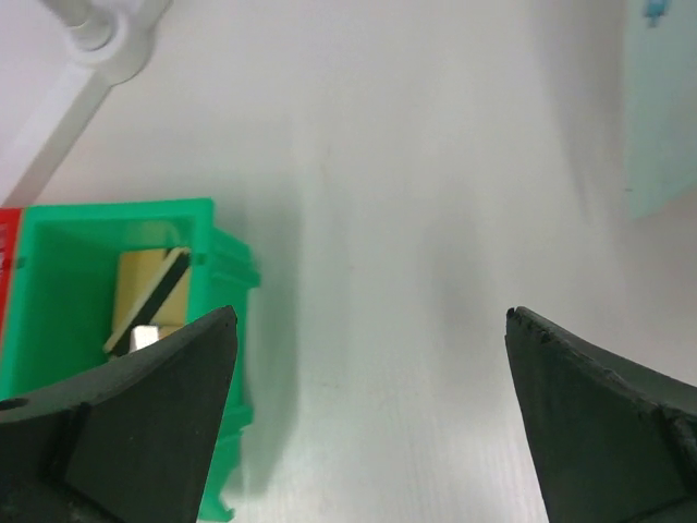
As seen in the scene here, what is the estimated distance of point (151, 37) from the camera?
0.40 meters

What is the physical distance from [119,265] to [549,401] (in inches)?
12.48

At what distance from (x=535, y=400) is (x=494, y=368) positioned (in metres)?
0.17

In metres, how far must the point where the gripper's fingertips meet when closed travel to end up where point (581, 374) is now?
0.07

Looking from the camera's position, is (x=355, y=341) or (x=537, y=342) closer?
(x=537, y=342)

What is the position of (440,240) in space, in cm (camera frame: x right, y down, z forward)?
(6.2, -1.4, 31.1)

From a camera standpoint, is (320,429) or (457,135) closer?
(320,429)

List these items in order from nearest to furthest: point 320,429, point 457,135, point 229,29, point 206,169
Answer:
point 320,429 < point 457,135 < point 206,169 < point 229,29

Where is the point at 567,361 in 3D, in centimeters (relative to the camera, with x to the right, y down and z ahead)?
(4.7, 2.2, 9.9)

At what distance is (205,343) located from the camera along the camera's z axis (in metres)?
0.12

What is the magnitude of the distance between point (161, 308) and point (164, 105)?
0.17 meters

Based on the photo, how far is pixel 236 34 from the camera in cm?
38.1

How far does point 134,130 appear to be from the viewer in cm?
38.1

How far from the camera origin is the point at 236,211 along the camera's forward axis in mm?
347

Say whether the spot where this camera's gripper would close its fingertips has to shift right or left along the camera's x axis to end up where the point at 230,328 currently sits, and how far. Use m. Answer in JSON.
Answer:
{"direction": "left", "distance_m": 0.042}

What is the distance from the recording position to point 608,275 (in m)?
0.28

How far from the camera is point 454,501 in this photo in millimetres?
276

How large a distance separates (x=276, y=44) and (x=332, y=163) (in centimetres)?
11.4

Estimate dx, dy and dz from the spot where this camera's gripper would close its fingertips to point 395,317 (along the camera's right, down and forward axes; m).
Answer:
(0.025, 0.019, 0.158)

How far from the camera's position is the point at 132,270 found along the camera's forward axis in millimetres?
341

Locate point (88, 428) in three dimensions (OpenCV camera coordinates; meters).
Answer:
(-0.040, 0.026, 0.075)

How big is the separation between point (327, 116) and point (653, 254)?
23.9 centimetres

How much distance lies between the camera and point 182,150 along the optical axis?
0.37 m

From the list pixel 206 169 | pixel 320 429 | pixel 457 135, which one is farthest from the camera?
pixel 206 169

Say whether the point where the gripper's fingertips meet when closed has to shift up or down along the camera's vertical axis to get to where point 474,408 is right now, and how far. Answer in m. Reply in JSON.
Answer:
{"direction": "down", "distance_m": 0.073}

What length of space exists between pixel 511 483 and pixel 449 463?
0.123 feet

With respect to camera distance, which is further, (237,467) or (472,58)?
(472,58)
